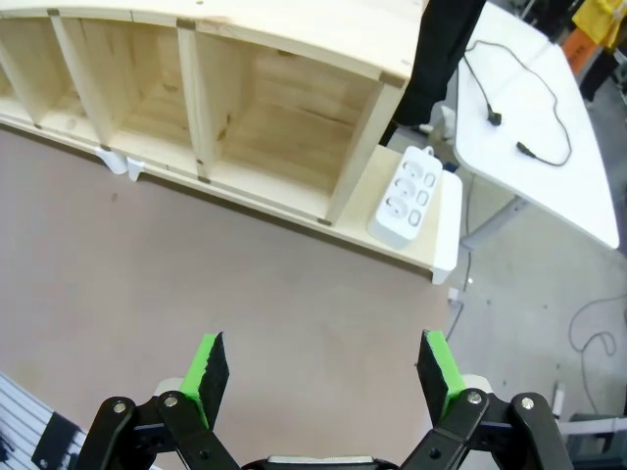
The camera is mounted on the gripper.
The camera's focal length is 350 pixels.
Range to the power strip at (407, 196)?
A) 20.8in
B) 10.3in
A) 20.8in
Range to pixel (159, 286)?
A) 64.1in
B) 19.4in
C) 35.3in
B) 19.4in
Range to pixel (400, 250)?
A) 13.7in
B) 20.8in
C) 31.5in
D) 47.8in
B) 20.8in
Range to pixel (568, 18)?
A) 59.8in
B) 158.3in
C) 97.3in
C) 97.3in
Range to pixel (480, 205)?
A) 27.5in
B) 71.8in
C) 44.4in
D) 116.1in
B) 71.8in
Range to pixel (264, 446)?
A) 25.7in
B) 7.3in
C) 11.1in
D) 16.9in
D) 16.9in
